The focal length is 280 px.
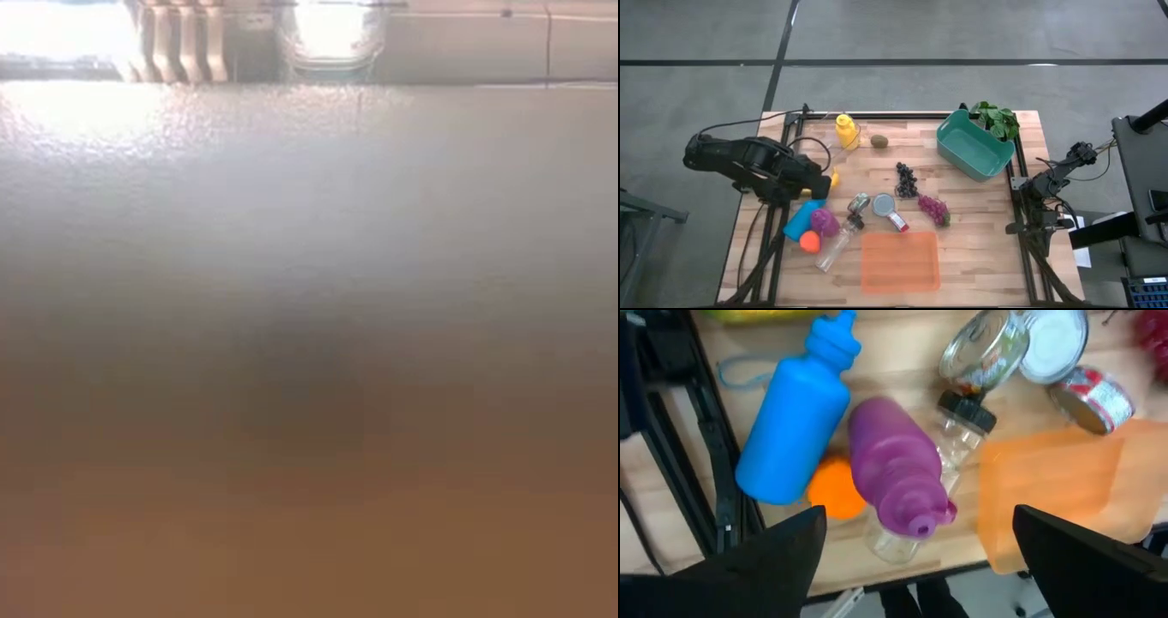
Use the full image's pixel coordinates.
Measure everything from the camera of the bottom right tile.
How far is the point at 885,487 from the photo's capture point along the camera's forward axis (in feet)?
0.570

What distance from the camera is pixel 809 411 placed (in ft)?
0.819

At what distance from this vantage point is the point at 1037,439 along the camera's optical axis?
36.5 centimetres

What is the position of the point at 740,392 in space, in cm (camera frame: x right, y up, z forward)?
(-16.5, 7.8, 29.1)

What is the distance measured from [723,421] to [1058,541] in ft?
1.036

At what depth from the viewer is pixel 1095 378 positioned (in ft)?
0.969

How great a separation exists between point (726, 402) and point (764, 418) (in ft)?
0.250

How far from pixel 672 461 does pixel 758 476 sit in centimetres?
10.8

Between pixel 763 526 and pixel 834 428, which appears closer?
pixel 834 428

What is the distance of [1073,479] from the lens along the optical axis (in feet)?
1.402

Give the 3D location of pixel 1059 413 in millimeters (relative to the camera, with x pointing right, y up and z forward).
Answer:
(220, 72, 371)

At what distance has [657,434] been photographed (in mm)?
275

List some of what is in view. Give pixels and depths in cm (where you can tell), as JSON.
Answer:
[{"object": "can", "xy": [1091, 395], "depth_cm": 29.5}, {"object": "orange ball", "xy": [834, 488], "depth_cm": 30.2}, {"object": "blue bottle", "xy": [792, 421], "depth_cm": 25.0}, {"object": "clear jar", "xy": [956, 440]}, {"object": "purple bottle", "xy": [898, 477], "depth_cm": 17.4}]

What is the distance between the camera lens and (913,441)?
0.684 ft

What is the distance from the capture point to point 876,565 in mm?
428

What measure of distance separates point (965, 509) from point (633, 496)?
41.6 cm

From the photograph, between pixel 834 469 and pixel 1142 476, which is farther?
pixel 1142 476

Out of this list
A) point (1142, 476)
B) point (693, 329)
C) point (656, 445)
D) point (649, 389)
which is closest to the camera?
point (649, 389)
